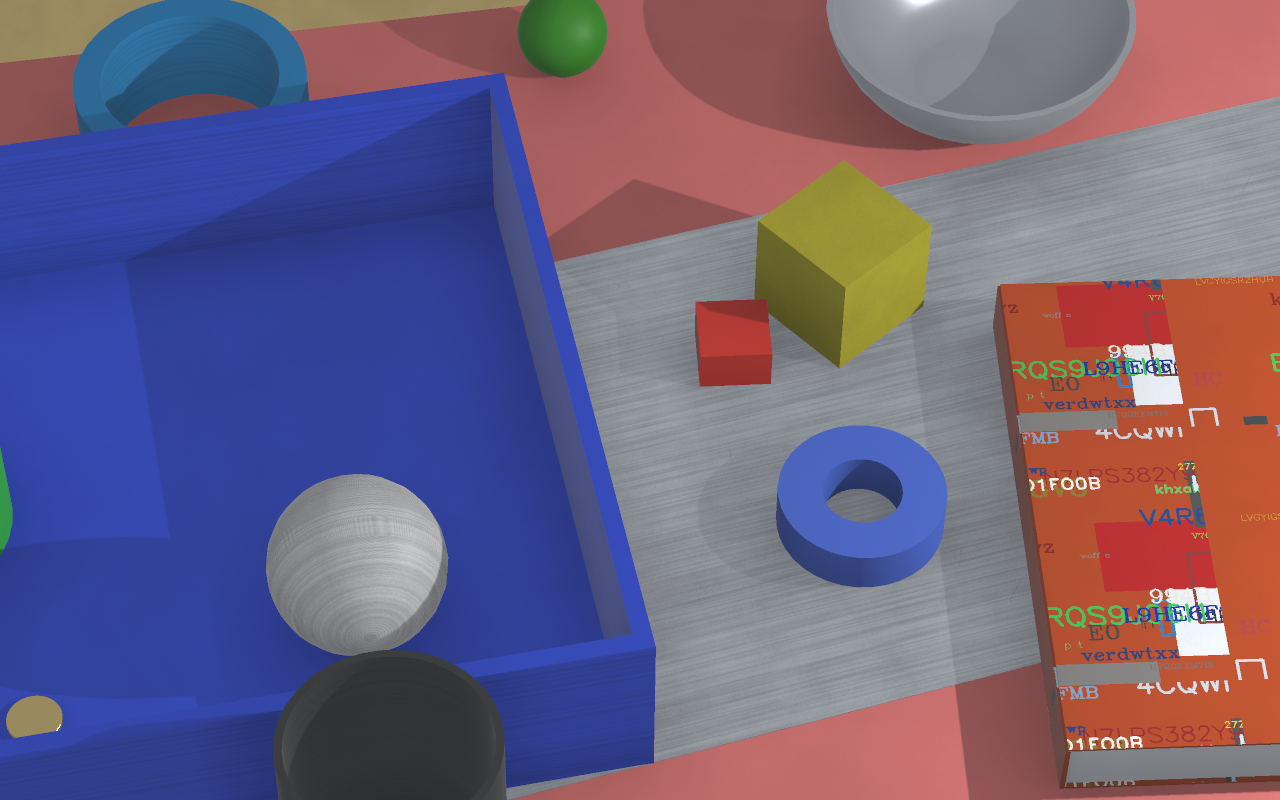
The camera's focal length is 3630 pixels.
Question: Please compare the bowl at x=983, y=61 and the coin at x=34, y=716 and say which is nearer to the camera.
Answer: the coin

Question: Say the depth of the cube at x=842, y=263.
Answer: 147cm

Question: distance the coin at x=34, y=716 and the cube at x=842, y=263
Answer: 37cm

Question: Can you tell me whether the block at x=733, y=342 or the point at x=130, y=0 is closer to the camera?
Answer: the block at x=733, y=342

